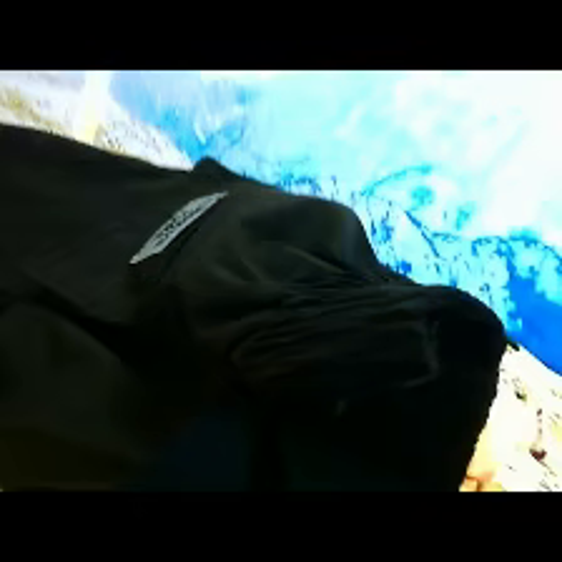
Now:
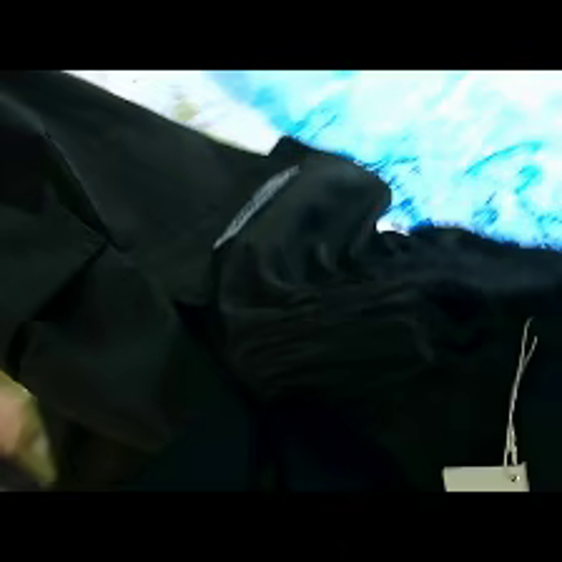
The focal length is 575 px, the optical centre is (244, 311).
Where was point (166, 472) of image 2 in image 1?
on the gripper
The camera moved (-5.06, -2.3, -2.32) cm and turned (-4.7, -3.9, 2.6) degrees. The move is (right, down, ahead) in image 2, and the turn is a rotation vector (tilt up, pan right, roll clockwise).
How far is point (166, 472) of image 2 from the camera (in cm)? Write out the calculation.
In image 1: it moves with the camera, so can't triangulate
Depth by eye ≈ 11.0 cm
